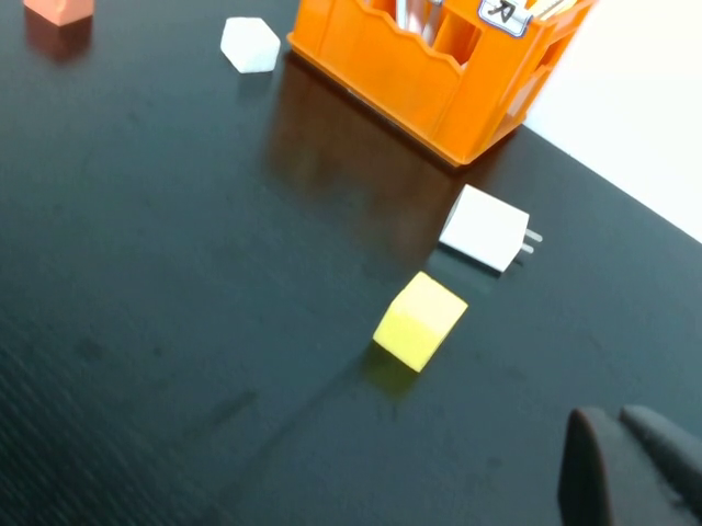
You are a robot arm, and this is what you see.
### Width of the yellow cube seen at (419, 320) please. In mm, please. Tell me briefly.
Best guess: 37 millimetres.

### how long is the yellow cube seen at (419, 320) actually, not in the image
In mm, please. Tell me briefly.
Around 51 millimetres, longest side.

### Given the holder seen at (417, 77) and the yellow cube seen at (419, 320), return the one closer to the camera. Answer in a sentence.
It's the yellow cube.

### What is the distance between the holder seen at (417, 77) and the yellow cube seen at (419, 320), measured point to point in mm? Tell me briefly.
Best guess: 251 millimetres.

